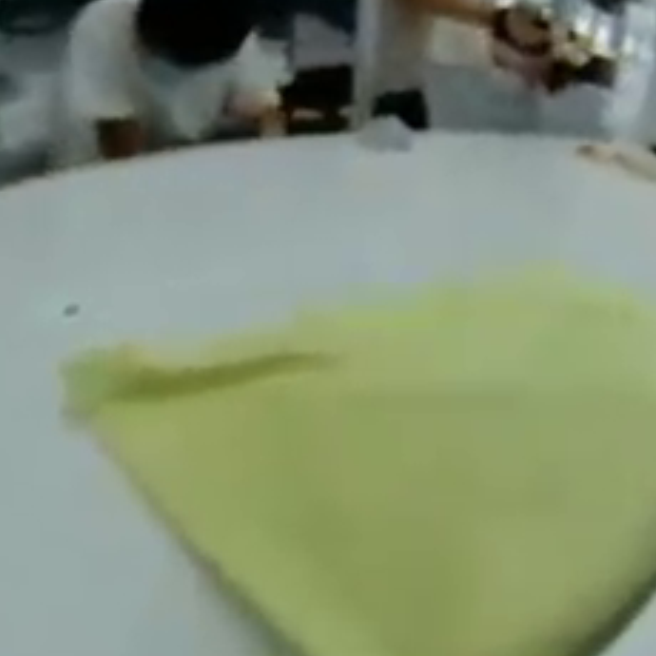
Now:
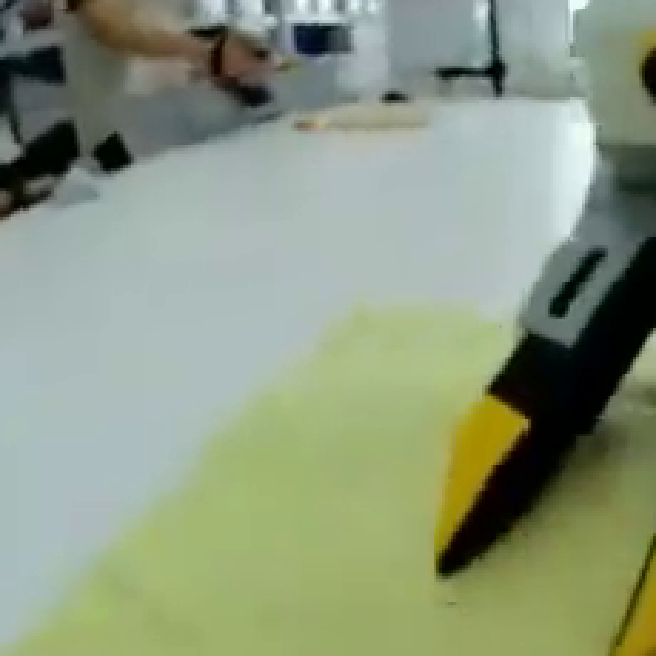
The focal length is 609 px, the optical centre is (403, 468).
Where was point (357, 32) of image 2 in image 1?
[624, 73]
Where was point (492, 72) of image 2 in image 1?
out of view
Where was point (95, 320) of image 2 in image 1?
[471, 247]
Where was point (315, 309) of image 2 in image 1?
out of view
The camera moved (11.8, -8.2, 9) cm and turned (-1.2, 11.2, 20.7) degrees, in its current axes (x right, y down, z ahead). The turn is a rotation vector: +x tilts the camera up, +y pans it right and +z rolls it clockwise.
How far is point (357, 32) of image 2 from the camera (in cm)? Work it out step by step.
Same point in image 1: (624, 73)
Lens distortion: too large to triangulate
Depth by eye ≈ 361.4 cm
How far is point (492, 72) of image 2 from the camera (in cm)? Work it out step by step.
Same point in image 1: out of view, so can't triangulate
Depth by eye ≈ 177.1 cm
